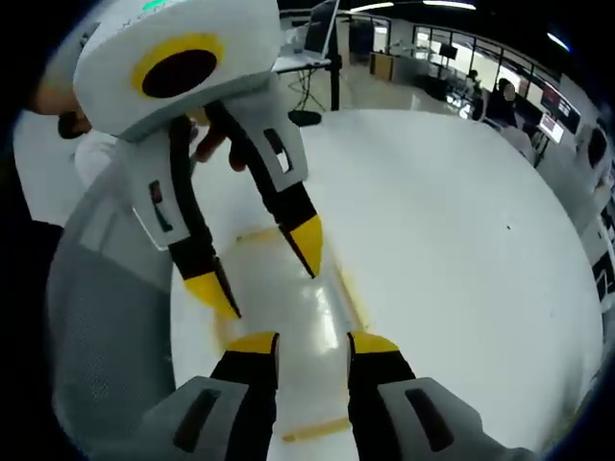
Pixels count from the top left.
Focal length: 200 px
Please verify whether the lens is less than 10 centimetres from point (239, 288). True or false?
False

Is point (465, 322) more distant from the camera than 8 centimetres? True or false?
True

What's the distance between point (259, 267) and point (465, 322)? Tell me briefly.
Straight-line distance, point (259, 267) to point (465, 322): 27.7 centimetres.

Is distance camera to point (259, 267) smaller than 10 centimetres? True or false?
False

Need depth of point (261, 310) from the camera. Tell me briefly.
In this image, the depth of point (261, 310) is roughly 21.8 centimetres.

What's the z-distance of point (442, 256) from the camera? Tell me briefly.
The camera sees point (442, 256) at a depth of 24.0 centimetres.

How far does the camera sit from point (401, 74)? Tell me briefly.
From where the picture was taken, point (401, 74) is about 290.9 centimetres away.

